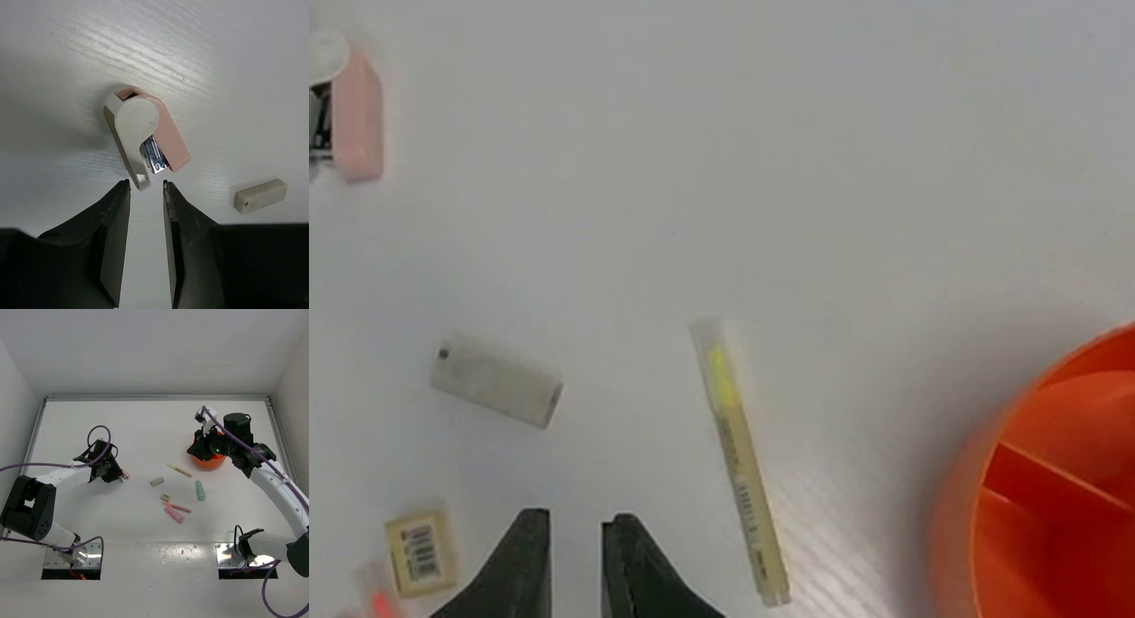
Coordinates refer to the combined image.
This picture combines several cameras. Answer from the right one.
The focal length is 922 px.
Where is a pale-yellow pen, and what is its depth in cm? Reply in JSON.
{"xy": [739, 460], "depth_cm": 37.0}
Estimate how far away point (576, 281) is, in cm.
40.0
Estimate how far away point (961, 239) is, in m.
0.377
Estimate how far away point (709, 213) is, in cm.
39.7
